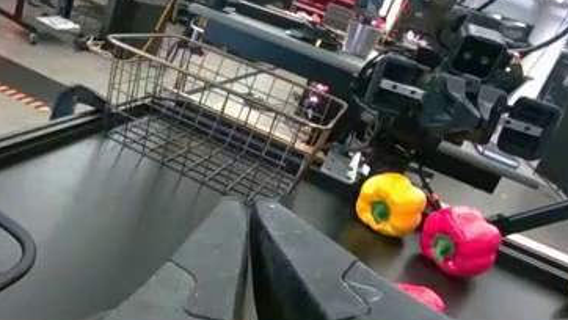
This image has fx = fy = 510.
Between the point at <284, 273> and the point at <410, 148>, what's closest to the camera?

The point at <284, 273>.

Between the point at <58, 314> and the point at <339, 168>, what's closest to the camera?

The point at <58, 314>.

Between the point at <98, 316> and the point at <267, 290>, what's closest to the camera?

The point at <267, 290>.

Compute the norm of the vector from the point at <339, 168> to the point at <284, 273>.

Approximately 718 millimeters.

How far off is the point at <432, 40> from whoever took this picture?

Approximately 672 millimeters.

